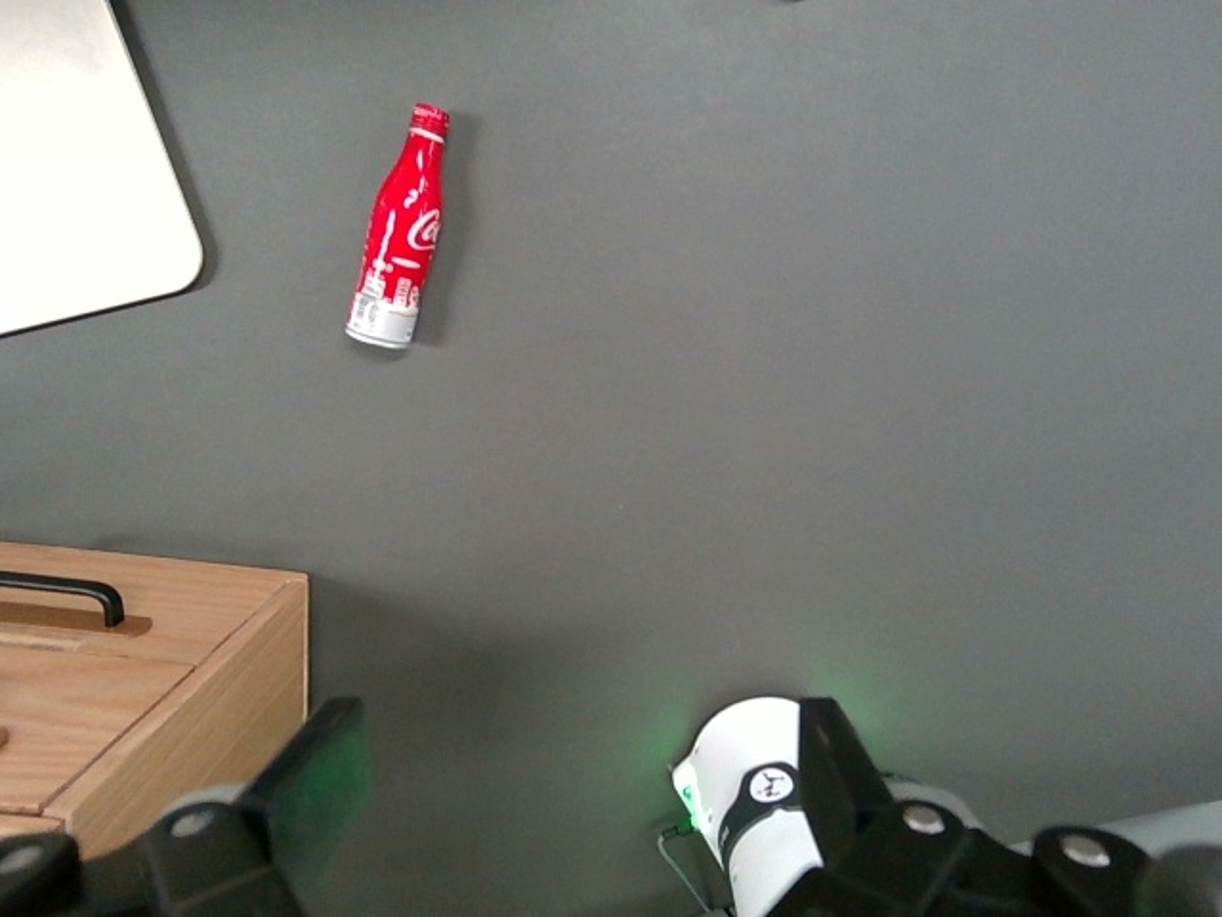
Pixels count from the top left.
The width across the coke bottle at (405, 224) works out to 5 centimetres.
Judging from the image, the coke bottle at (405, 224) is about 19 centimetres long.
